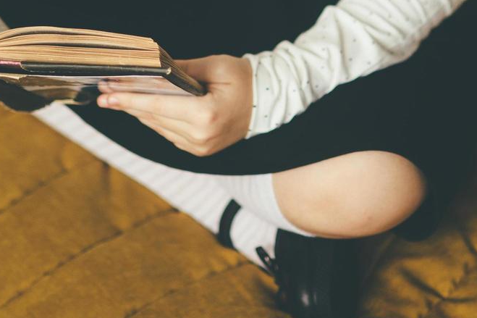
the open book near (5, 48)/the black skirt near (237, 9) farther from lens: the black skirt
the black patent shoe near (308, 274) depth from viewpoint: 74 cm
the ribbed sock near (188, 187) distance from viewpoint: 84 cm
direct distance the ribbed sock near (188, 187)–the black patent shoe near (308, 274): 13 cm
